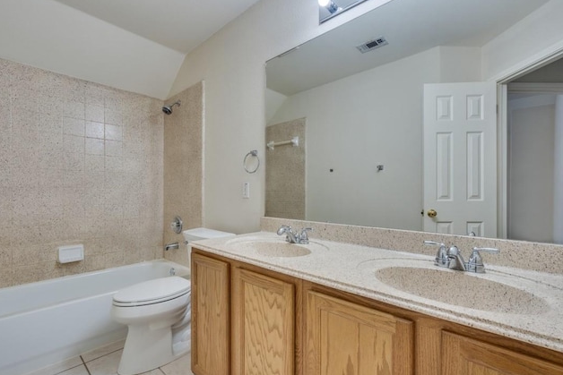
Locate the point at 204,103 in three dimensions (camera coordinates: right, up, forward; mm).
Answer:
(-672, 739, 2238)

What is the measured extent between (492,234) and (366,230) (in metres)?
0.49

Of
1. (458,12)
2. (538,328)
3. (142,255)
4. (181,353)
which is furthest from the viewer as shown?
(142,255)

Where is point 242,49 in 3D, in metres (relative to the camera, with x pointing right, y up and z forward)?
(-0.29, 1.03, 1.91)

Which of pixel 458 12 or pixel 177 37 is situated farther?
pixel 177 37

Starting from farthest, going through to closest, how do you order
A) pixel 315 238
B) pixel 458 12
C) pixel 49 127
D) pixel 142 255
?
pixel 142 255 > pixel 49 127 > pixel 315 238 > pixel 458 12

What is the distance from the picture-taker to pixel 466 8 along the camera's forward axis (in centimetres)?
104

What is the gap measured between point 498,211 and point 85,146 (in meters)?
2.94

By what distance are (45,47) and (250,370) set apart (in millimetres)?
2642

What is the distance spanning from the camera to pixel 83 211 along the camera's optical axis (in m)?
2.28

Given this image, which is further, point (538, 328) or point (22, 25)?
point (22, 25)

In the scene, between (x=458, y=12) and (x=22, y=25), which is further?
(x=22, y=25)

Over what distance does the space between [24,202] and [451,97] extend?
115 inches

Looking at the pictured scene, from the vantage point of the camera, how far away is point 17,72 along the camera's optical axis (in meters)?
1.98

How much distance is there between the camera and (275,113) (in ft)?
5.71

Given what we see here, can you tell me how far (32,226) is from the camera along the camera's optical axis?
203cm

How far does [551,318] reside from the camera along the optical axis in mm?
554

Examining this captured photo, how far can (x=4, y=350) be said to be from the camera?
1.51m

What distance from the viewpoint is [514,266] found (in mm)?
897

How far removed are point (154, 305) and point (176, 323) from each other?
347 mm

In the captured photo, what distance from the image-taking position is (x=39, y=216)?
2061mm

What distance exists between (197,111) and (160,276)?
1.69 meters

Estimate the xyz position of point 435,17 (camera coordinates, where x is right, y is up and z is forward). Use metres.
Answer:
(0.67, 0.75, 1.12)
